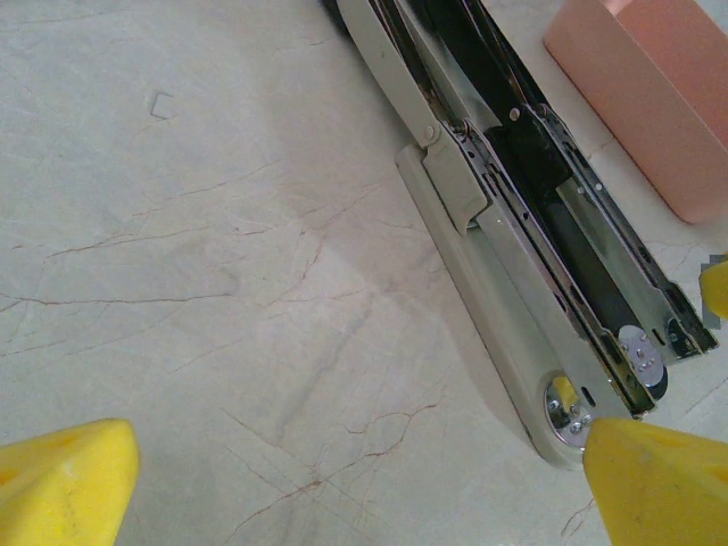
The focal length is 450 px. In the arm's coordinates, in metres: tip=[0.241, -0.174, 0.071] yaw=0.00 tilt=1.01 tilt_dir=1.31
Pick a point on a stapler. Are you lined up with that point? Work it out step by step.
Stapler: at (582, 321)
Where the gripper would land if lowered straight down: (292, 468)
Error right in the image ≈ 0.102 m
Error up in the image ≈ 0.052 m
Image right, in the arm's axes = (cos(yaw), sin(yaw)) = (cos(0.00), sin(0.00)) = (1.000, 0.000)
Image up, in the arm's axes = (-sin(yaw), cos(yaw)) = (0.000, 1.000)
Move = error right × image right + error up × image up = 0.102 × (1.000, 0.000) + 0.052 × (0.000, 1.000) = (0.102, 0.052) m
Target = tip + move = (0.241, -0.174) + (0.102, 0.052) = (0.343, -0.122) m
Distance to move = √(0.102² + 0.052²) = 0.114 m
Lined up (within 0.02 m)? 0.114 ≥ 0.02, so no
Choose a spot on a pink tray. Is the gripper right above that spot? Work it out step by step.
Pink tray: at (645, 61)
Where the gripper would land if lowered straight down: (292, 468)
Error right in the image ≈ 0.181 m
Error up in the image ≈ 0.218 m
Image right, in the arm's axes = (cos(yaw), sin(yaw)) = (cos(0.00), sin(0.00)) = (1.000, 0.000)
Image up, in the arm's axes = (-sin(yaw), cos(yaw)) = (0.000, 1.000)
Move = error right × image right + error up × image up = 0.181 × (1.000, 0.000) + 0.218 × (0.000, 1.000) = (0.181, 0.218) m
Target = tip + move = (0.241, -0.174) + (0.181, 0.218) = (0.422, 0.044) m
Distance to move = √(0.181² + 0.218²) = 0.283 m
Lined up (within 0.02 m)? 0.283 ≥ 0.02, so no
